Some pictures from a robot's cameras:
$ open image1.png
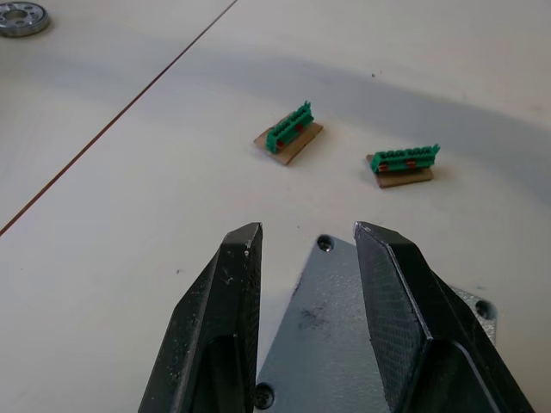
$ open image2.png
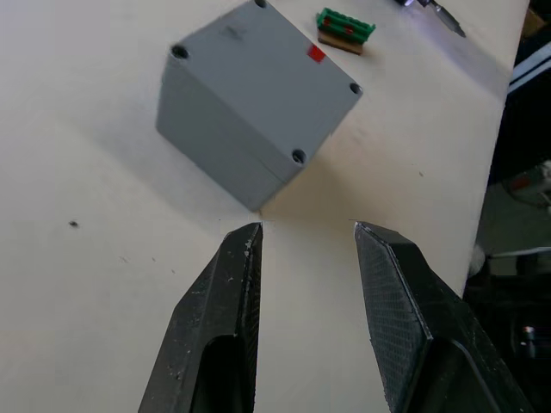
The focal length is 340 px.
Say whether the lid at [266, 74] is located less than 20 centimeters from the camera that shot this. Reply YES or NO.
YES
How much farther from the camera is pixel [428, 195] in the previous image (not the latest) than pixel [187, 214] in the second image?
6 centimeters
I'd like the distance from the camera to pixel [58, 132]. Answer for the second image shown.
Around 16 centimeters
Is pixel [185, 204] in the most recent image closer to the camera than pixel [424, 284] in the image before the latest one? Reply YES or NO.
NO
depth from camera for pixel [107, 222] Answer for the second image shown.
Around 16 centimeters
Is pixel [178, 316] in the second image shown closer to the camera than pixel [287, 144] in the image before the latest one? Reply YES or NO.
YES
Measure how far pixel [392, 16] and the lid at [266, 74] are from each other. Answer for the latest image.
Around 25 centimeters
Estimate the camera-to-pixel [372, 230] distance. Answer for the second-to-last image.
Around 9 centimeters
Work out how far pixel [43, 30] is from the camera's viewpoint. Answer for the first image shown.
Around 29 centimeters
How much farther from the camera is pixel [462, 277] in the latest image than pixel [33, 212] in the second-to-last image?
4 centimeters
